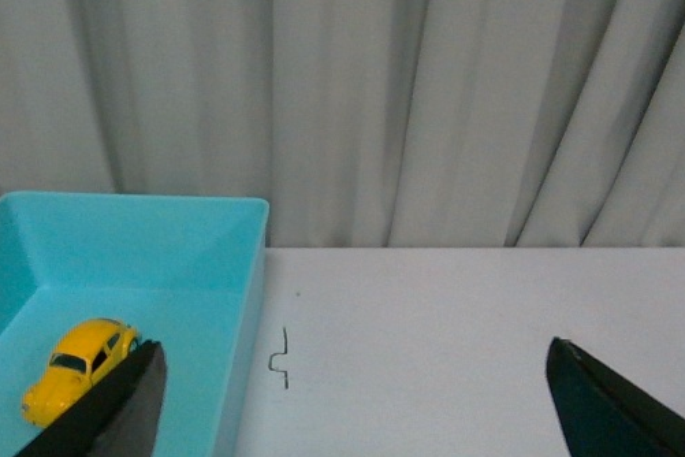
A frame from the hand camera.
(1) camera to the yellow beetle toy @ (79, 367) distance pls
Solution: about 39.5 centimetres
(2) Please give the horizontal and the vertical move that line up the jaws with the yellow beetle toy @ (79, 367).
Solution: left 16.7 centimetres; down 21.5 centimetres
(3) Need the left-right offset of the turquoise bin @ (216, 305) wrt the fingertips.
Solution: left 8.4 centimetres
